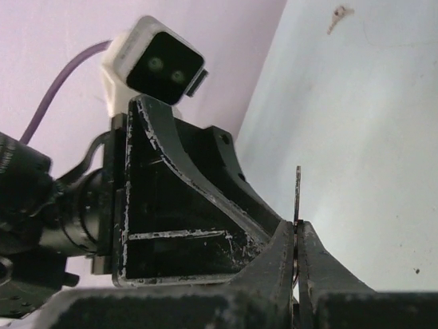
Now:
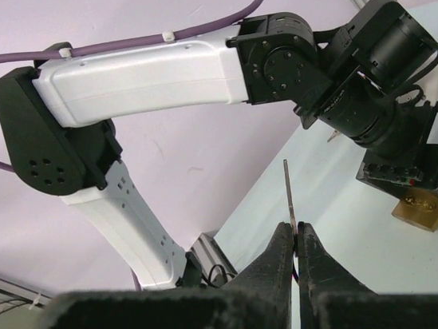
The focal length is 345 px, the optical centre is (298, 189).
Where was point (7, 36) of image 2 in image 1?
out of view
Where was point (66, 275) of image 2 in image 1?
hidden
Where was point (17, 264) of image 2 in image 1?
hidden
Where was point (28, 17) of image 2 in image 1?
out of view
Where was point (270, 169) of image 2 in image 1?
[259, 92]
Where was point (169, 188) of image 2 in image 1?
hidden
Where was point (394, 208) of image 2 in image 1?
out of view
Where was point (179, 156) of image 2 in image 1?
hidden
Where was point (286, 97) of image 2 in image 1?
moved
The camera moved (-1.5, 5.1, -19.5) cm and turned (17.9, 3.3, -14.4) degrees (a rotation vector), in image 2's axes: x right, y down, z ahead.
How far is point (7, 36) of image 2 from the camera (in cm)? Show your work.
Match in image 1: out of view, so can't triangulate
Estimated depth: about 60.3 cm
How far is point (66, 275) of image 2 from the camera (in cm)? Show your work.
Match in image 1: hidden, so can't triangulate
Estimated depth: about 74.1 cm
